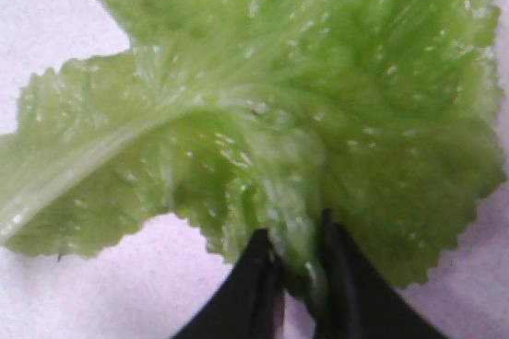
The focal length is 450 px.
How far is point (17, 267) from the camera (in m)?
0.14
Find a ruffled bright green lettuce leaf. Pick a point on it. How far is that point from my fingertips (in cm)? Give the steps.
Where the fingertips would meet: at (304, 263), depth: about 11.7 cm
Ruffled bright green lettuce leaf: at (306, 71), depth: about 12.0 cm
Ahead = object depth - fingertip depth = 12.0 - 11.7 = 0.3 cm
Right of the fingertips: about 0.1 cm
Down from the fingertips: about -5.0 cm
Distance = sqrt(ahead^2 + right^2 + down^2) = sqrt(0.3^2 + 0.1^2 + (-5.0)^2) = 5.0 cm
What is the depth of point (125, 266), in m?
0.14
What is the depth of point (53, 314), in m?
0.14
